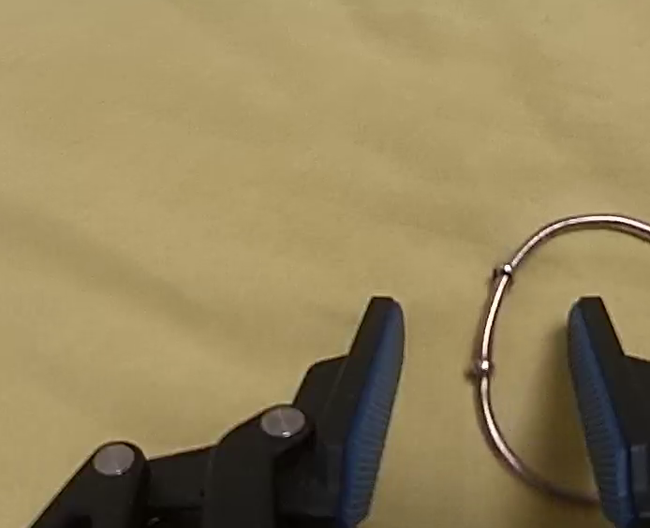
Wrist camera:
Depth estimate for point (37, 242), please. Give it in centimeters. About 14.9 cm
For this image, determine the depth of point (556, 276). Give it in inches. About 5.0 in
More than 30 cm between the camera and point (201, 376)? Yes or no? No
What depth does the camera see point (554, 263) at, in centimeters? About 12.8 cm
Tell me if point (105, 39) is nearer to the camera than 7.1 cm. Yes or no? No
